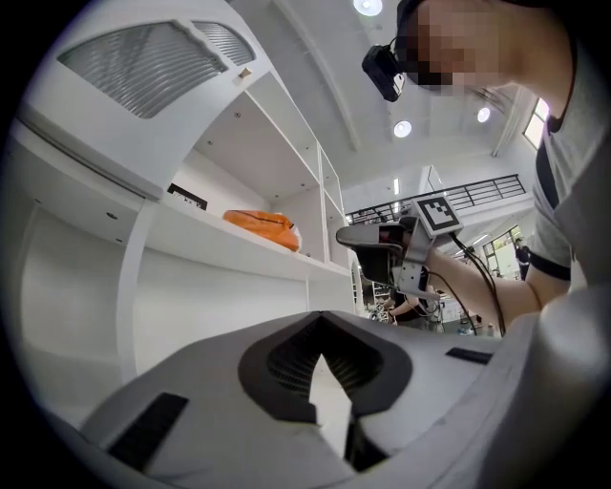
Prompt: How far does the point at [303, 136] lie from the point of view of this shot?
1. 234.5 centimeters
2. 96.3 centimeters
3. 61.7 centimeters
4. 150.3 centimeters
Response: 3

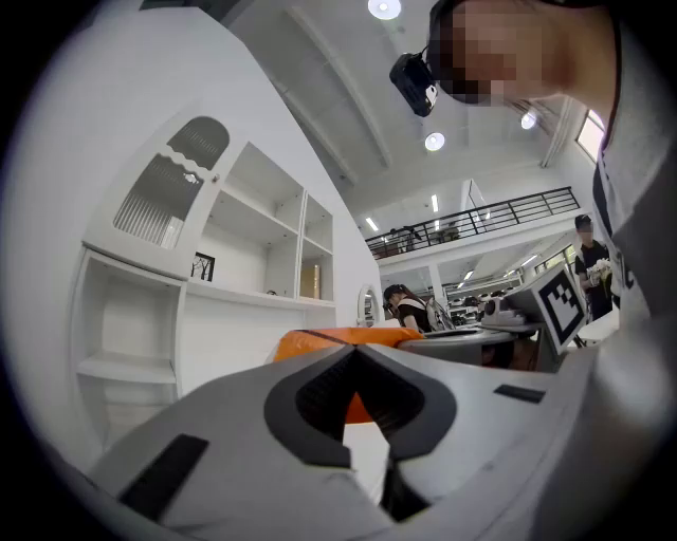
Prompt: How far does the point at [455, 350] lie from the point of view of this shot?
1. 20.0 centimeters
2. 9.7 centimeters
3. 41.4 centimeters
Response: 2

